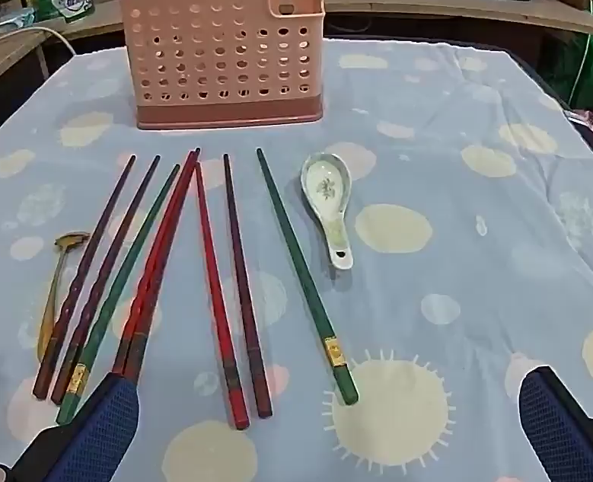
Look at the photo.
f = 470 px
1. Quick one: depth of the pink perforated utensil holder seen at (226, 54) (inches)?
15.5 inches
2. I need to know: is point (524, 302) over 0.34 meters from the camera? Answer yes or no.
no
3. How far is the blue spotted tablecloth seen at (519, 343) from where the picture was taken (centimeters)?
24.6 centimeters
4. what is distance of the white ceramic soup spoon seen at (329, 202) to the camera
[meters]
0.340 meters
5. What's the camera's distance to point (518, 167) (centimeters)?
36.8 centimeters
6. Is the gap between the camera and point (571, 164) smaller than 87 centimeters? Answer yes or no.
yes
